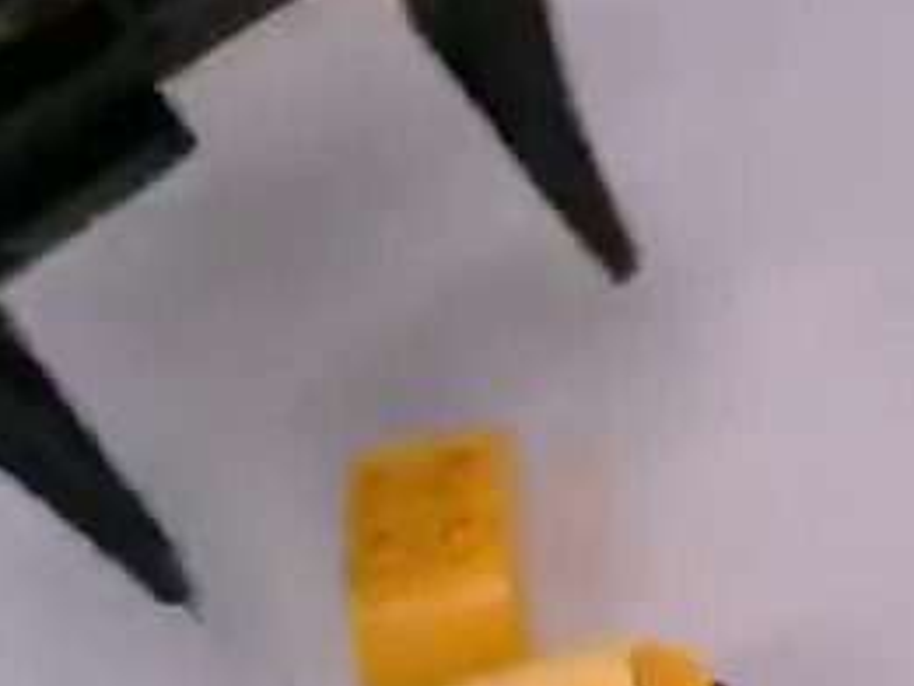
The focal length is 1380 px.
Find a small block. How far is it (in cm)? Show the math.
Location: (439, 565)
Edge pixels: (343, 580), (521, 564)
Size in the image = sqrt((521 - 343)^2 + (580 - 564)^2) = 179 px
Real size: about 3.5 cm
Depth = focal length * real size / size in the image = 1380 * 3.5 / 179 = 27.0 cm
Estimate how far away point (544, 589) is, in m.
0.281
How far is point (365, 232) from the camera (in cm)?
36.0
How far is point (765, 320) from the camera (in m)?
0.320
